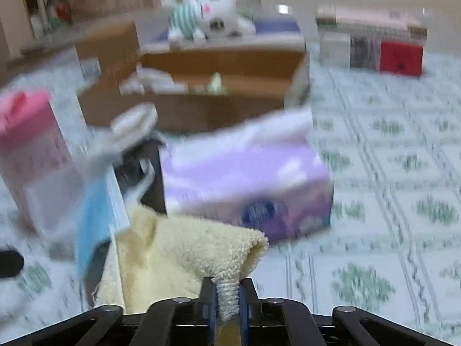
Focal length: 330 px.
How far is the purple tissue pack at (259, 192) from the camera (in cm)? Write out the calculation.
True size ≈ 13.1 cm
Edges: (165, 198), (333, 189)
Size in the image = √((333 − 165)² + (198 − 189)²) = 168 px
Depth = focal length × true size / size in the image = 330 × 13.1 / 168 = 25.7 cm
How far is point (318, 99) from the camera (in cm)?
47.6
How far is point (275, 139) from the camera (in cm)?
26.5
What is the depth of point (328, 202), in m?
0.256
